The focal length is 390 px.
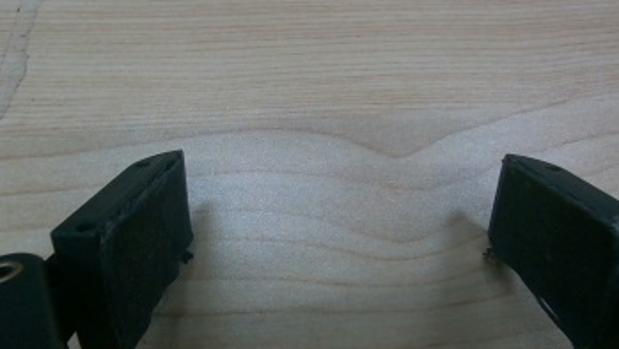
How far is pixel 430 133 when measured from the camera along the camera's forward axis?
0.379 ft

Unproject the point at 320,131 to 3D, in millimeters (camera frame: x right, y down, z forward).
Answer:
(3, -13, 115)

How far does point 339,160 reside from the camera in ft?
0.365

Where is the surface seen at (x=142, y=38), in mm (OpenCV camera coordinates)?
(-57, -47, 130)

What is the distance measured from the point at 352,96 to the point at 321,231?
0.045 meters

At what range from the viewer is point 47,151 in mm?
111

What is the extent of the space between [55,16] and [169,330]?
0.117 meters

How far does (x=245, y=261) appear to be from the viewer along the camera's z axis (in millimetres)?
99

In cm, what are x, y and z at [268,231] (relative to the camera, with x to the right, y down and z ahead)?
(-1.1, 1.5, 10.2)

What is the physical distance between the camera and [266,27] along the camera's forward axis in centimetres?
13.3

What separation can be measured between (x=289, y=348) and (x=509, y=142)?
0.085m

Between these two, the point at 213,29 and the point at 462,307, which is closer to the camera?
the point at 462,307

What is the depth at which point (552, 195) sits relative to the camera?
0.073m

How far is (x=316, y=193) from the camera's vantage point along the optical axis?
10.7 cm

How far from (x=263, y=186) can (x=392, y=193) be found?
0.118 ft

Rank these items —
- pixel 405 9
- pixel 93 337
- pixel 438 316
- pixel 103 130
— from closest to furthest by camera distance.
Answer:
1. pixel 93 337
2. pixel 438 316
3. pixel 103 130
4. pixel 405 9

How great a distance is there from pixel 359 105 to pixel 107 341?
8.9 cm

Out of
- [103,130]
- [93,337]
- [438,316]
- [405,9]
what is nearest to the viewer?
[93,337]

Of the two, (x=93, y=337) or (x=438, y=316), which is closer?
(x=93, y=337)

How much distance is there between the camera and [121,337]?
0.064 metres

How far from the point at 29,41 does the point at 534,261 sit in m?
0.163

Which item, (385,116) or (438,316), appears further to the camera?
(385,116)

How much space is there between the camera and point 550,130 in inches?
4.59
